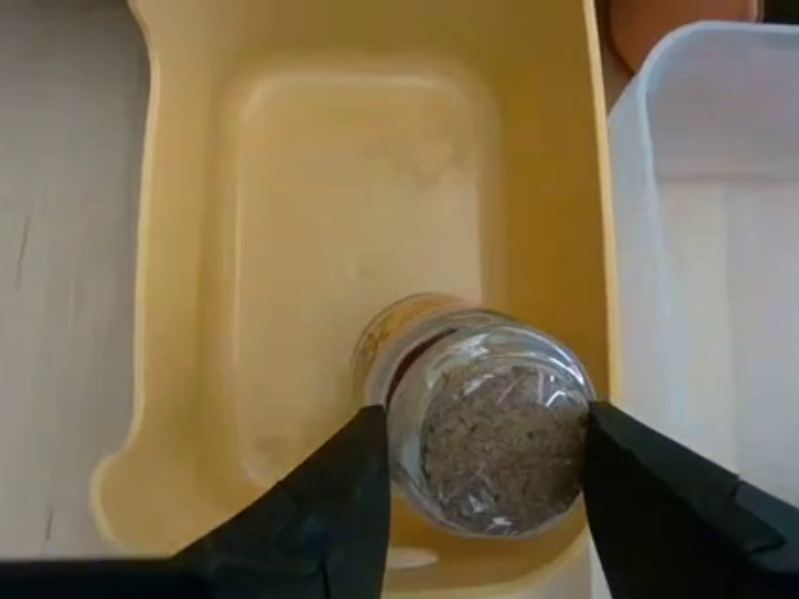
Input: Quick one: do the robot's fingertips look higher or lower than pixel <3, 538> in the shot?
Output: higher
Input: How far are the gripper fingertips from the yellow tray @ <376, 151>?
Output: 11.4 cm
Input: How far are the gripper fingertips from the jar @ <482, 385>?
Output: 1.4 cm
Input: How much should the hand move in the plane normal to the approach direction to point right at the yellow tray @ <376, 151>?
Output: left 2.4 cm, up 4.4 cm
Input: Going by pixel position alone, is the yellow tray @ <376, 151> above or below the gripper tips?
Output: above
